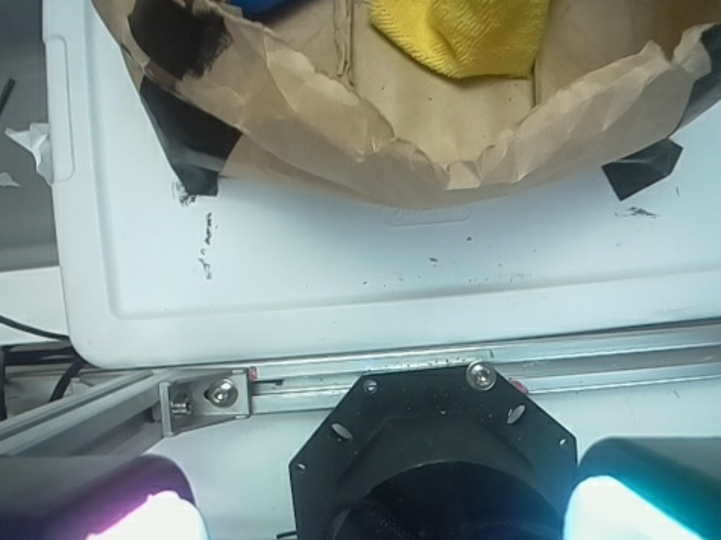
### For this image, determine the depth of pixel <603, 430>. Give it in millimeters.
Looks like 281 millimeters.

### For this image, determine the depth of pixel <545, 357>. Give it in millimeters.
Looks like 281 millimeters.

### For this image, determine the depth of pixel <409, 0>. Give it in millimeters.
Looks like 274 millimeters.

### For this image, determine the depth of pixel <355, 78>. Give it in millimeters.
Looks like 281 millimeters.

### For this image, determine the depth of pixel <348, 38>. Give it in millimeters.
Looks like 280 millimeters.

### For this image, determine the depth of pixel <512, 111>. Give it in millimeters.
Looks like 280 millimeters.

